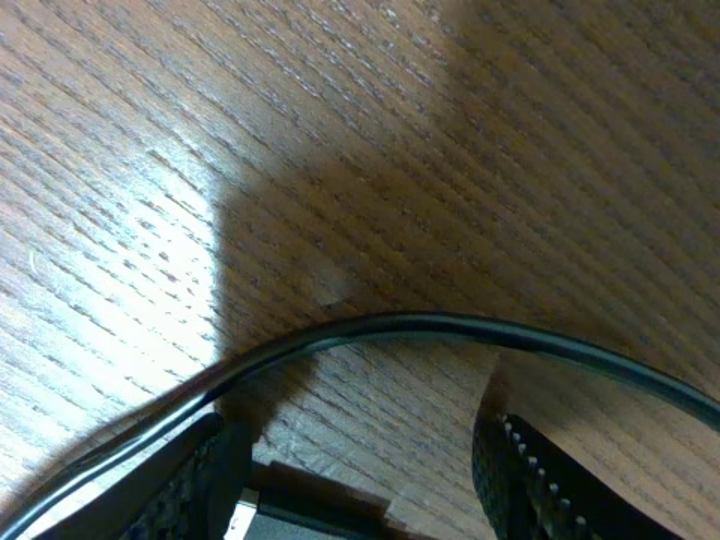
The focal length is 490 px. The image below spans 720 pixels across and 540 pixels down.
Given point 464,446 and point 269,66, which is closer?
point 269,66

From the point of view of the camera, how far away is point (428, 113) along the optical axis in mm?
78

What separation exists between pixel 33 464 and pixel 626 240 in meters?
0.12

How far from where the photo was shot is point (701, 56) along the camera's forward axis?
2.95 inches

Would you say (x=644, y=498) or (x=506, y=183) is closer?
(x=506, y=183)

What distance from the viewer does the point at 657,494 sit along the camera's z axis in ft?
0.34

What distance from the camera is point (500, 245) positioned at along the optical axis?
8.5 centimetres

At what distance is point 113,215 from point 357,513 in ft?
0.25

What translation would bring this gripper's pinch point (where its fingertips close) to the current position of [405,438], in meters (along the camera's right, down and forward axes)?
(0.010, 0.000, 0.003)

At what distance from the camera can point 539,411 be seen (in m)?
0.10

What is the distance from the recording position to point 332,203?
83mm

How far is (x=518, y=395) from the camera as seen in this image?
9.5cm

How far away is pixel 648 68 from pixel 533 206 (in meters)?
0.03

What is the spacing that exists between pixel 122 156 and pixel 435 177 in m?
0.05

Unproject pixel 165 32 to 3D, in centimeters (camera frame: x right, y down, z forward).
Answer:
(-3.0, -3.6, 7.4)

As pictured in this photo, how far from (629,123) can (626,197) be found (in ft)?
0.04

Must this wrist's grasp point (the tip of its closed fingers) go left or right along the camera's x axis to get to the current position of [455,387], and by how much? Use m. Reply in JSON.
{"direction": "right", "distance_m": 0.019}

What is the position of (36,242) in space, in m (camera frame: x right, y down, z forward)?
(-0.056, -0.005, 0.085)

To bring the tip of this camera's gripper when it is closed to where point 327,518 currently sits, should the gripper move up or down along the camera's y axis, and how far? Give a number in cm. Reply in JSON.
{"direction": "down", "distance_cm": 1.8}

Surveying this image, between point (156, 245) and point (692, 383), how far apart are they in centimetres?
10.4

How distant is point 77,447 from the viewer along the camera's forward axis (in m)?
0.10

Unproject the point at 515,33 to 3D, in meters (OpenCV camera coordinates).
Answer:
(0.024, -0.036, 0.074)

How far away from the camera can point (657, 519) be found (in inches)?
4.14

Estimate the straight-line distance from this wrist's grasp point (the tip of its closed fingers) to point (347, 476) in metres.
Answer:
0.01

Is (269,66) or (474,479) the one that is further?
(474,479)
